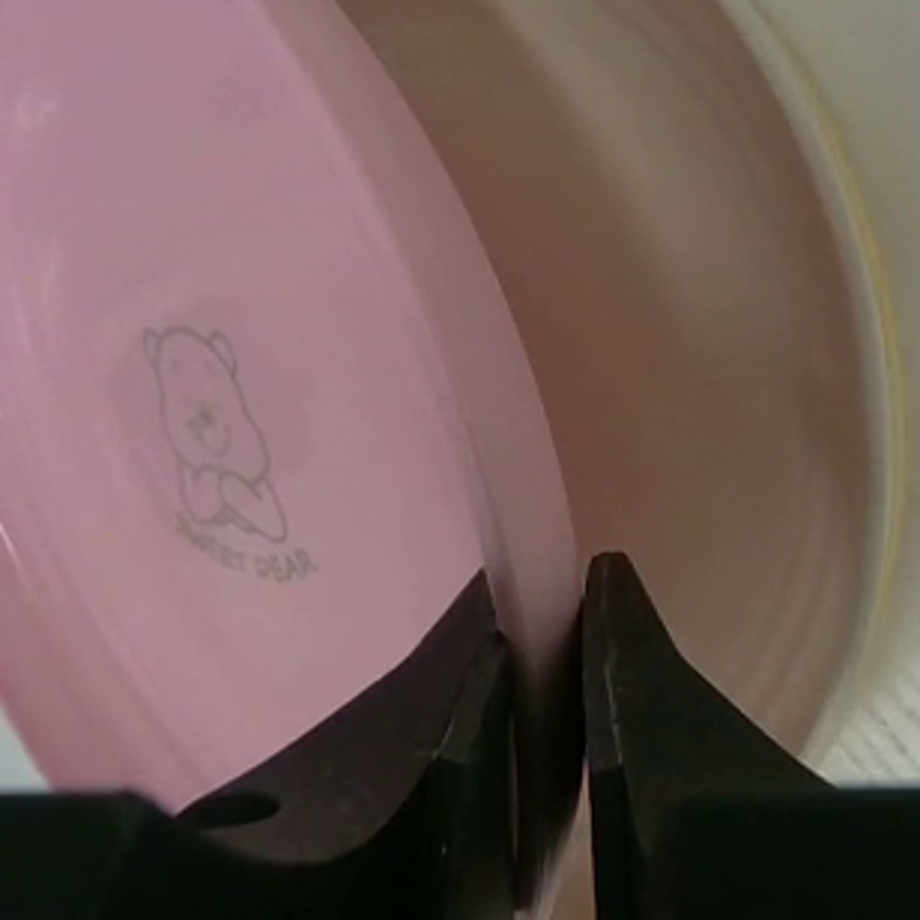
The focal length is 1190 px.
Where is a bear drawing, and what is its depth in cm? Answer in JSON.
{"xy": [216, 440], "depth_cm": 18.6}
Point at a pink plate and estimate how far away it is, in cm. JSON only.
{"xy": [195, 374], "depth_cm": 18.4}
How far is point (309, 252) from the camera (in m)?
0.160
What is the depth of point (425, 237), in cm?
11.6
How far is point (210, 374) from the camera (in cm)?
18.2
